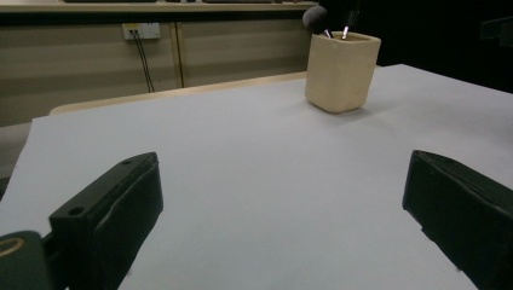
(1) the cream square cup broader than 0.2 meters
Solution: No.
